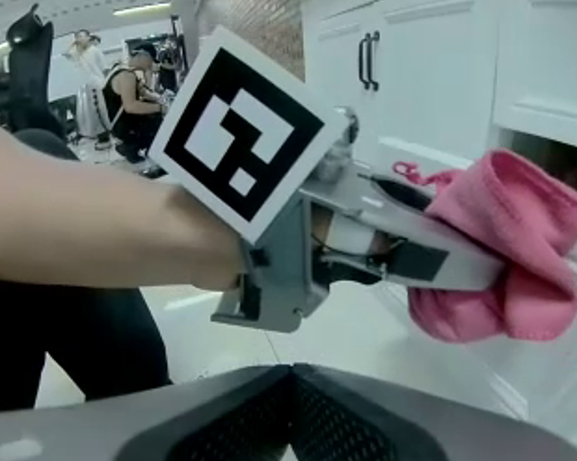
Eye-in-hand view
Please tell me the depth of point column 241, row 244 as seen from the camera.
13.9 cm
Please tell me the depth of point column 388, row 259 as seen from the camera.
13.1 cm
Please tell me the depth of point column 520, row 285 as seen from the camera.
11.9 cm
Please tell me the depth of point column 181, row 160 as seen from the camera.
11.6 cm
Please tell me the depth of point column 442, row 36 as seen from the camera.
36.4 cm
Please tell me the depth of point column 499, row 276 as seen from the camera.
13.3 cm
